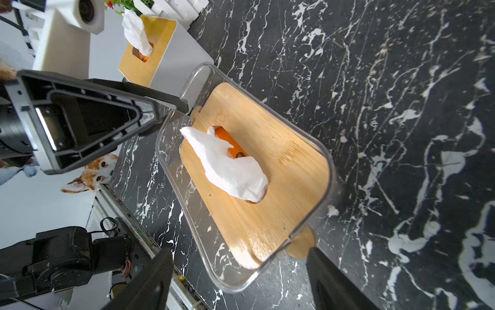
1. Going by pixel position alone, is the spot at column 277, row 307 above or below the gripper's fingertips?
below
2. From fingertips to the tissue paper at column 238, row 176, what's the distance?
6.1 cm
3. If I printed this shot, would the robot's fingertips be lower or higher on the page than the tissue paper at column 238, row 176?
lower
